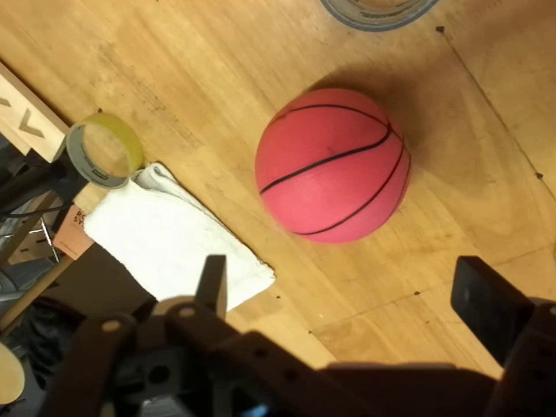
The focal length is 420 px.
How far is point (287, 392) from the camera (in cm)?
7.9
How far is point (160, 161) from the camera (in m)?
0.47
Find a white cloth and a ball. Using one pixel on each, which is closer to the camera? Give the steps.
White cloth: pixel (150, 223), depth ≈ 51.5 cm
Ball: pixel (332, 161), depth ≈ 27.4 cm
Comparison: 27.4 < 51.5
Answer: ball
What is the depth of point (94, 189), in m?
0.53
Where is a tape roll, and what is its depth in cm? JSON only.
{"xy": [103, 120], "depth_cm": 44.4}
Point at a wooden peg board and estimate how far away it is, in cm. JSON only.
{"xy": [6, 102], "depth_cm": 47.1}
